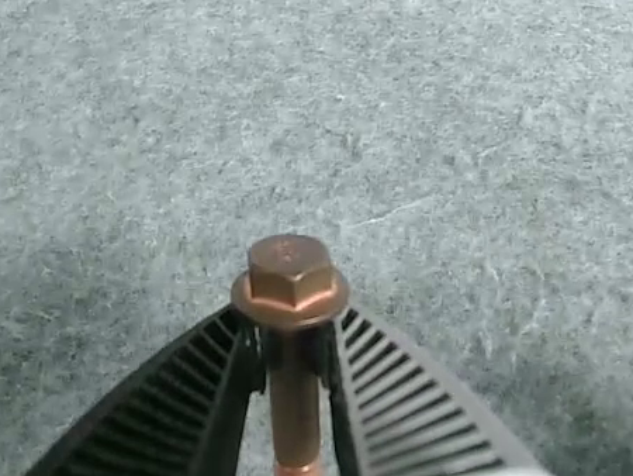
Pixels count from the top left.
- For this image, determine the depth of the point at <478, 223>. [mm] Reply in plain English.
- It's roughly 268 millimetres from the lens.
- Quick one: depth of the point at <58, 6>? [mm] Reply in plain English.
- It's roughly 313 millimetres from the lens.
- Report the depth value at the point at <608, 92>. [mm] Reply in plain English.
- Approximately 306 millimetres.
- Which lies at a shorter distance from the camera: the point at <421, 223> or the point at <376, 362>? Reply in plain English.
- The point at <376, 362> is closer.
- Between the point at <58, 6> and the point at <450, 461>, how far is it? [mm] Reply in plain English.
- I'd say 308 millimetres.
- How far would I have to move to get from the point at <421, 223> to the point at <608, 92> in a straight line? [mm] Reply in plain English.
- It's about 122 millimetres.
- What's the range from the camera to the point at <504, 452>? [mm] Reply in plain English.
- Roughly 86 millimetres from the viewpoint.
